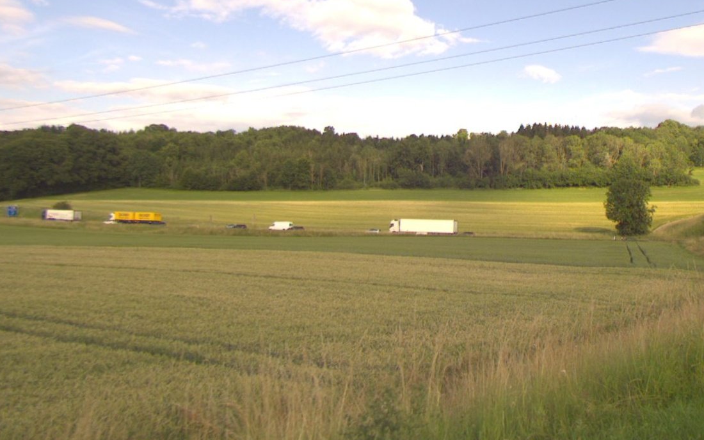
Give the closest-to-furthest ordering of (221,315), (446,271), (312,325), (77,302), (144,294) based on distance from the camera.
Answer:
(312,325), (221,315), (77,302), (144,294), (446,271)

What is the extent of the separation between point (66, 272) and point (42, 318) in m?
19.8

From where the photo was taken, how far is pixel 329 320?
90.5ft

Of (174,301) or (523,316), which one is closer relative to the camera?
(523,316)

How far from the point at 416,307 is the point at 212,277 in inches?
647

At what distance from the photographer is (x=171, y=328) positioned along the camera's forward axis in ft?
82.9

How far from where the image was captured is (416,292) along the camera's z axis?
36.7m

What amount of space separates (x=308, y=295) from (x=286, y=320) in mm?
7626

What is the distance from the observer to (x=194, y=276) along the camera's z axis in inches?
1700

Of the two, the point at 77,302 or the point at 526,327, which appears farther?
the point at 77,302

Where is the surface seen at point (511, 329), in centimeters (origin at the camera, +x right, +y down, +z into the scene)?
(662, 437, 2577)

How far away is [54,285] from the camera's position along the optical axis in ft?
123

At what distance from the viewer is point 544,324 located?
26.3 meters

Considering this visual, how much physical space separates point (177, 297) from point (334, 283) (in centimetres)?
1005

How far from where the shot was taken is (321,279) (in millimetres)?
41995

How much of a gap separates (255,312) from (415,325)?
7.22 meters

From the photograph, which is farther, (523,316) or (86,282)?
(86,282)

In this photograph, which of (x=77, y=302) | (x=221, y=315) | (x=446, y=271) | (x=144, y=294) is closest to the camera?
(x=221, y=315)

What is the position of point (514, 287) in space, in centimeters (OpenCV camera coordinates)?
(1070, 427, 4073)

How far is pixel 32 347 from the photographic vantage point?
21.2 m

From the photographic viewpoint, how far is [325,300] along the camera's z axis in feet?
109

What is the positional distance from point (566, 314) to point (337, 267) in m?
28.6

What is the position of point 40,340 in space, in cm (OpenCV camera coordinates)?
(-996, 375, 2248)
